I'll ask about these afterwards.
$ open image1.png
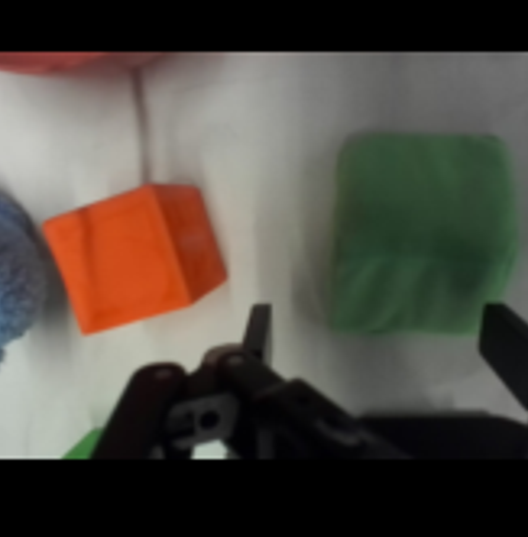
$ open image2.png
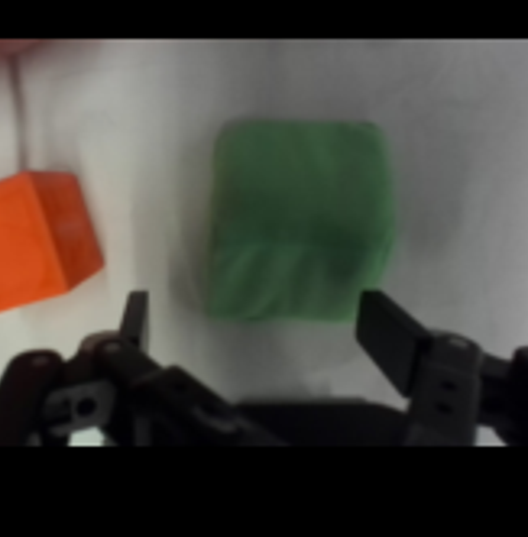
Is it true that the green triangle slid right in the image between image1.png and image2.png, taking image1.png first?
no
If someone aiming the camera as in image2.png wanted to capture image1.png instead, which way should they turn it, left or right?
left
